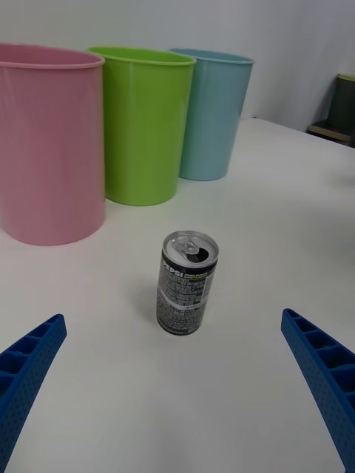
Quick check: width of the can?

5.1 centimeters.

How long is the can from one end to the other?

11.0 centimeters.

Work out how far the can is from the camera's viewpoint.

26.0 centimeters.

